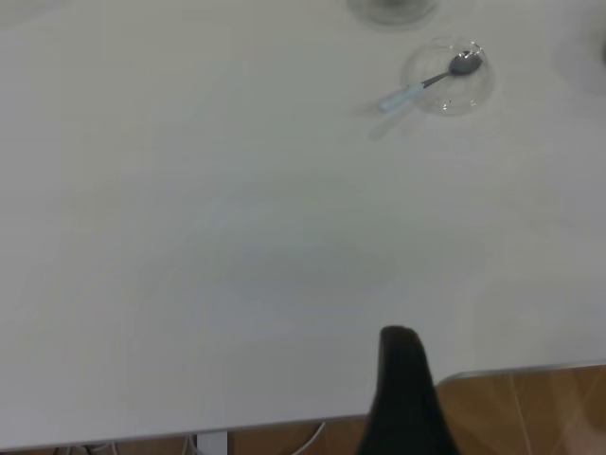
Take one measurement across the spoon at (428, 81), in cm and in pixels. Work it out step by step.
Actual span: about 11.9 cm
Endpoints: (378, 107), (479, 56)
Span in the image = sqrt((479 - 378)^2 + (107 - 56)^2) = 113 px
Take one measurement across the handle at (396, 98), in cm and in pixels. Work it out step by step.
Actual span: about 5.2 cm
Endpoints: (379, 108), (423, 84)
Span in the image = sqrt((423 - 379)^2 + (108 - 84)^2) = 50 px
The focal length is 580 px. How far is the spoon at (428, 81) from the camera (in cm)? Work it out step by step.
Distance = focal length * actual span / span in the image = 580 * 11.9 / 113 = 61.1 cm
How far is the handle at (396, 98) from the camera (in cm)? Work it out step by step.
Distance = focal length * actual span / span in the image = 580 * 5.2 / 50 = 60.3 cm
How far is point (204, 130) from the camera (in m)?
0.564
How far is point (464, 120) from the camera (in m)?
0.563
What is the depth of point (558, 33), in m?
0.607
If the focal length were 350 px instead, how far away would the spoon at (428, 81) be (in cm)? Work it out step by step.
Distance = focal length * actual span / span in the image = 350 * 11.9 / 113 = 36.9 cm
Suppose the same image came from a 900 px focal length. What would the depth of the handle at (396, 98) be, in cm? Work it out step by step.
Distance = focal length * actual span / span in the image = 900 * 5.2 / 50 = 93.6 cm
